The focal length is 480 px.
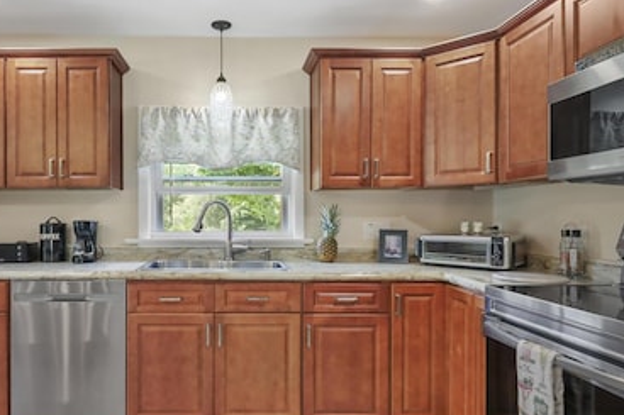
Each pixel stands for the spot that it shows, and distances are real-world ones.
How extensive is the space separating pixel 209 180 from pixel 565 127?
208 cm

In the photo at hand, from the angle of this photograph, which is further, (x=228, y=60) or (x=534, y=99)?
(x=228, y=60)

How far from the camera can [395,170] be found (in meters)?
3.02

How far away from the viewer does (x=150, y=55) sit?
10.4 ft

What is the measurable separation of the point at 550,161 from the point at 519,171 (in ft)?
1.06

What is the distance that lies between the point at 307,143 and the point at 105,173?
1.33m

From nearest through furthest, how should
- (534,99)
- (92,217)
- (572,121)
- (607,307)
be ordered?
(607,307)
(572,121)
(534,99)
(92,217)

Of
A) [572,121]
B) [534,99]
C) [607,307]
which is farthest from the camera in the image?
[534,99]

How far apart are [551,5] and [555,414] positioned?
1.72 metres

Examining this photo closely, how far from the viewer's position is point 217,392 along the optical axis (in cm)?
250

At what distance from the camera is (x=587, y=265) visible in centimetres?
256

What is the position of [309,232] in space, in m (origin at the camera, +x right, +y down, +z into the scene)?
(-0.04, 0.18, 3.30)

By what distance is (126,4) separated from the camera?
269 centimetres

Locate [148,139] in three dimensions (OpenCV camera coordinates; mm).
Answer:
(-1093, -446, 3096)

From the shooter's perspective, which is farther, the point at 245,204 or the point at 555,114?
the point at 245,204

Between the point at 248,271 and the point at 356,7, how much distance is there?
165cm

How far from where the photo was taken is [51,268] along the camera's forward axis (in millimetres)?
2573

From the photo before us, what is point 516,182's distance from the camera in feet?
8.61

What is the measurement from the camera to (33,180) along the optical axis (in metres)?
2.71

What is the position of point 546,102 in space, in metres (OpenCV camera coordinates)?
(1.03, -0.47, 2.36)

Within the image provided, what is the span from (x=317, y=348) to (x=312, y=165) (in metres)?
1.20

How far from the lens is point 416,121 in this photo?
303cm

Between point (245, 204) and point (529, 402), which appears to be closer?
point (529, 402)
